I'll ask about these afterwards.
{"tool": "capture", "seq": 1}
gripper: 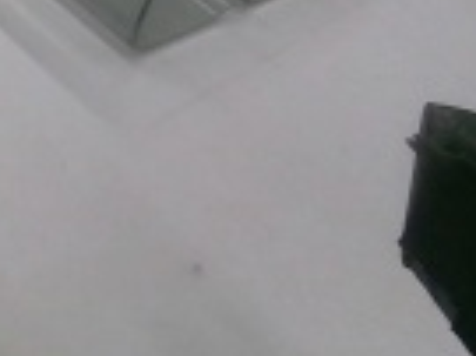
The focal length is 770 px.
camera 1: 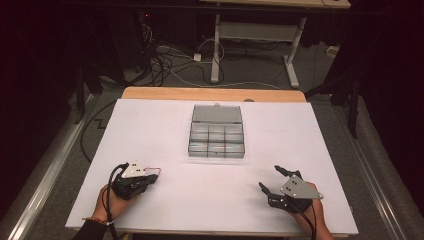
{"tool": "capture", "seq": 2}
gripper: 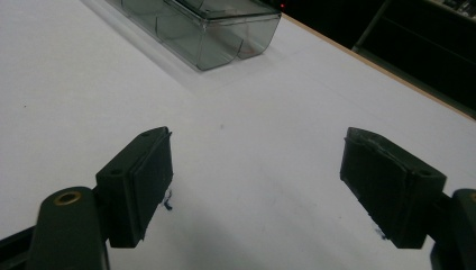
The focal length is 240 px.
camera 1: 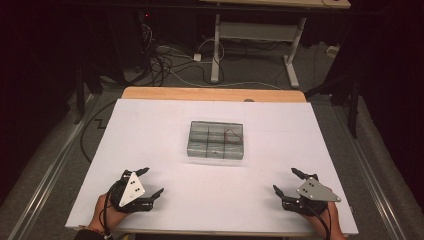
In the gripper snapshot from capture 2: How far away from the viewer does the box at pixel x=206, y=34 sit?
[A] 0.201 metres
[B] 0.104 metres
[A] 0.201 metres
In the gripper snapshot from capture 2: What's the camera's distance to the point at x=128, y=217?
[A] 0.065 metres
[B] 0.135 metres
[A] 0.065 metres
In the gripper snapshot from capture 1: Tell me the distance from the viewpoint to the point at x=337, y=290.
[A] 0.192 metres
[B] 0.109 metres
[A] 0.192 metres
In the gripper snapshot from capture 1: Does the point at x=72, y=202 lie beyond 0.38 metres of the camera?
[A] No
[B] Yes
[A] No
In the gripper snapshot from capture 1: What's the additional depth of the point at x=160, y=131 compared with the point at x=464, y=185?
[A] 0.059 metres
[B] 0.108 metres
[B] 0.108 metres
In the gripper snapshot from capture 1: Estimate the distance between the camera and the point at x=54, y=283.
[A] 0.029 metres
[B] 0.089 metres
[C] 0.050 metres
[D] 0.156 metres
[D] 0.156 metres
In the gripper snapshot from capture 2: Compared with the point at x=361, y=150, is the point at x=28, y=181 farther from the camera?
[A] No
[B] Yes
[B] Yes
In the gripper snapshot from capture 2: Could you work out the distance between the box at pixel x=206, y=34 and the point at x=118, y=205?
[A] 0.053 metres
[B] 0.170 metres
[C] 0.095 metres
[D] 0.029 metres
[B] 0.170 metres
